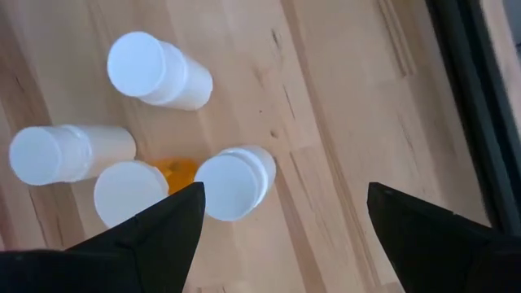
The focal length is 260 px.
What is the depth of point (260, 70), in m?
0.201
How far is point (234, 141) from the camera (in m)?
0.207
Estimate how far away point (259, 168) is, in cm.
14.5
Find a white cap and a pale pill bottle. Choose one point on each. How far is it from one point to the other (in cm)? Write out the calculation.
White cap: pixel (131, 188), depth ~ 15.0 cm
Pale pill bottle: pixel (156, 76), depth ~ 14.1 cm
Offset across the image ~ 6.5 cm
Depth offset = 15.0 - 14.1 = 0.9 cm
Straight-line distance = sqrt(offset across the image**2 + depth offset**2) = sqrt(6.5**2 + 0.9**2) = 6.6 cm
